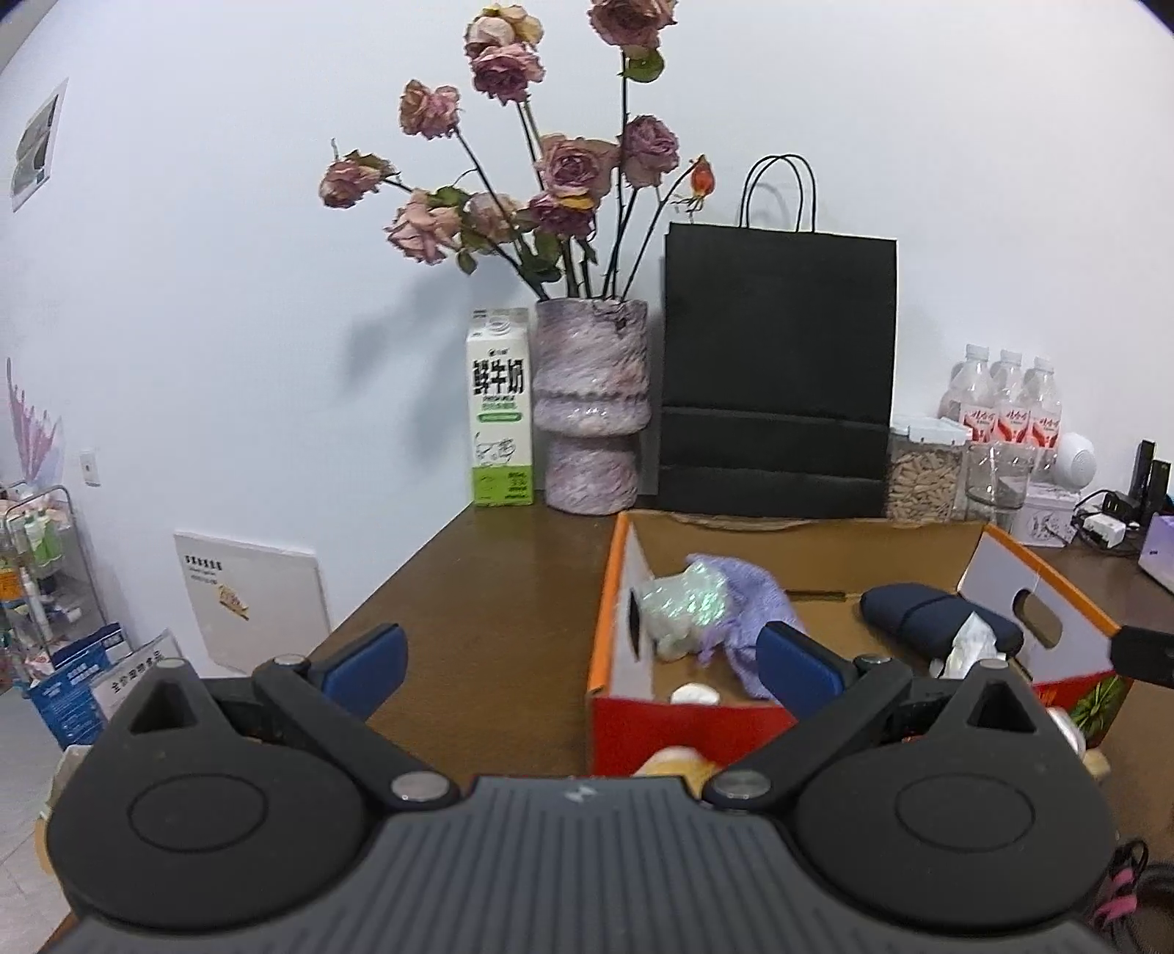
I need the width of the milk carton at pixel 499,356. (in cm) 7.2 centimeters.
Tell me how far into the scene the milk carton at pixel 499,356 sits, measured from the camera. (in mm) 614 millimeters.
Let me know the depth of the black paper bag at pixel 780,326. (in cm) 53.4 centimeters.
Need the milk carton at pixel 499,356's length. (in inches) 9.2 inches.
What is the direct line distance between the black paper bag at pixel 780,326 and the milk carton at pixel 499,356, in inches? 12.4 inches.
